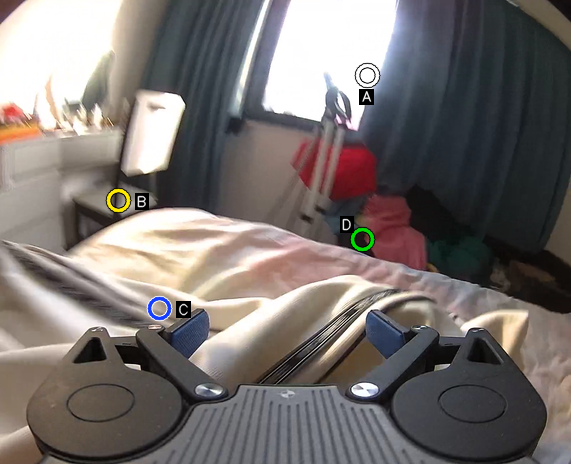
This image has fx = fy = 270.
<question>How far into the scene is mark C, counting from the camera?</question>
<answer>I'd estimate 25.5cm.</answer>
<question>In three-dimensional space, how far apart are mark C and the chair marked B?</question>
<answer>Roughly 101.8cm.</answer>
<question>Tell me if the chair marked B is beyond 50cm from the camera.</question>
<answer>Yes.</answer>
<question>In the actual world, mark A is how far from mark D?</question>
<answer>I get 97.8cm.</answer>
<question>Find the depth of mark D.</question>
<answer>Close to 118.8cm.</answer>
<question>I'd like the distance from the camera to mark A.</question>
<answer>Somewhere near 126.6cm.</answer>
